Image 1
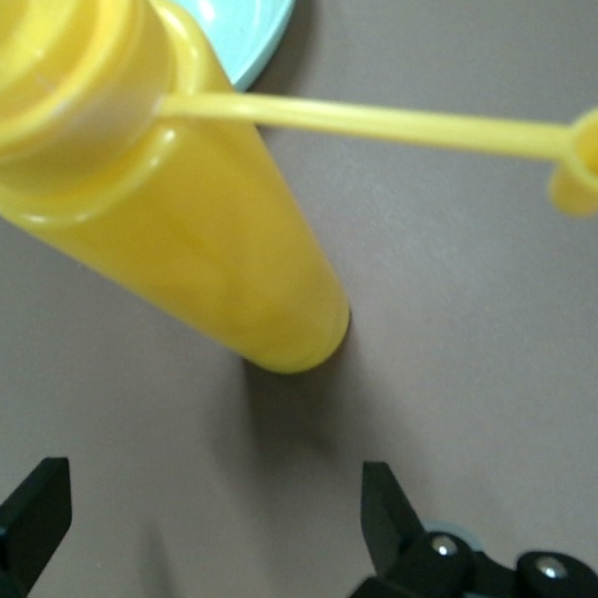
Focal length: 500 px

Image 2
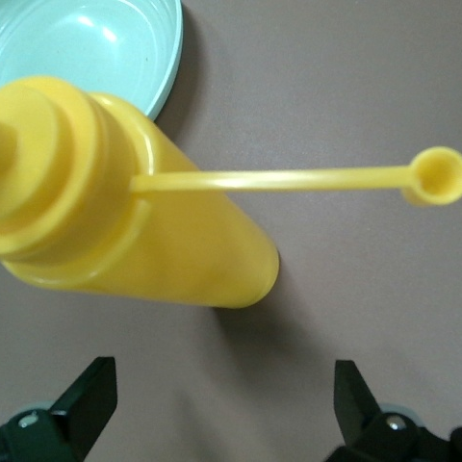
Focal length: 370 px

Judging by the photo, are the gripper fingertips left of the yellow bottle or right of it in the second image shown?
Right.
